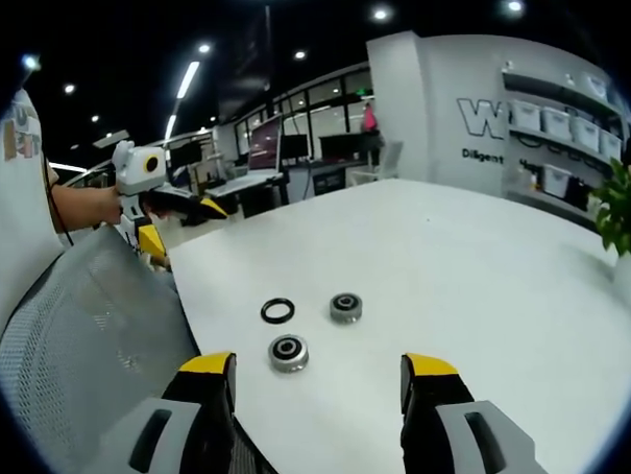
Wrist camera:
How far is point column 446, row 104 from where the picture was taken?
around 68.1 inches
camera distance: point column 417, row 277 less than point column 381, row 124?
yes
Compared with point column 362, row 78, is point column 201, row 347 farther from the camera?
no
